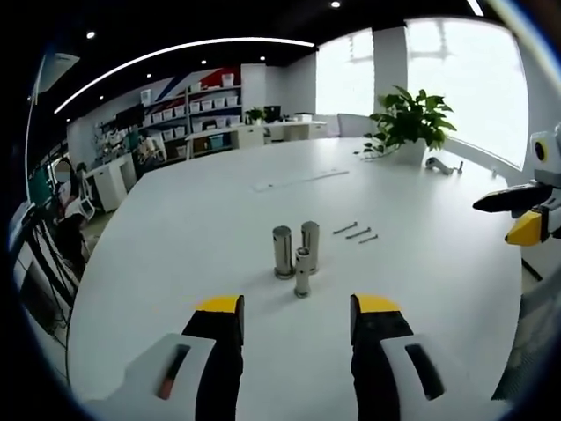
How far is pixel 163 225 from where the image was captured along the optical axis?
0.330 m

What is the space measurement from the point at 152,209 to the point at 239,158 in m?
0.439

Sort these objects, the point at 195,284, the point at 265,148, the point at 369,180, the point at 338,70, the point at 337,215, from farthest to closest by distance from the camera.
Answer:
the point at 338,70, the point at 265,148, the point at 369,180, the point at 337,215, the point at 195,284

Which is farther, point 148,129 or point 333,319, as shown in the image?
point 148,129

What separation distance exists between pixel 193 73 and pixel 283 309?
5914mm

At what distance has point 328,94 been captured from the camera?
3446 mm

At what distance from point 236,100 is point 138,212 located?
4.954 meters

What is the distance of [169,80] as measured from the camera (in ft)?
11.803

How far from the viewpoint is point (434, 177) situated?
521 mm

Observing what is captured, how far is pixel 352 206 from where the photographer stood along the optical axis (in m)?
0.355

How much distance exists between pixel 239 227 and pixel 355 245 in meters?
0.191

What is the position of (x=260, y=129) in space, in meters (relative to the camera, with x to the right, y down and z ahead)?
(-0.318, -1.230, 2.629)

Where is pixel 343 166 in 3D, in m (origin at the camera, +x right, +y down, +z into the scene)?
(0.212, -0.154, 0.602)

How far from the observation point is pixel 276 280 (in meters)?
0.212

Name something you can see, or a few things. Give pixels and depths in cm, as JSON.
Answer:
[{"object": "cotter pins", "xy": [364, 232], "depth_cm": 27.7}]

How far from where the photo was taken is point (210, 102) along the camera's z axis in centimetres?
403.9

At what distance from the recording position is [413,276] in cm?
18.6

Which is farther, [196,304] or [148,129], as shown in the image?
[148,129]
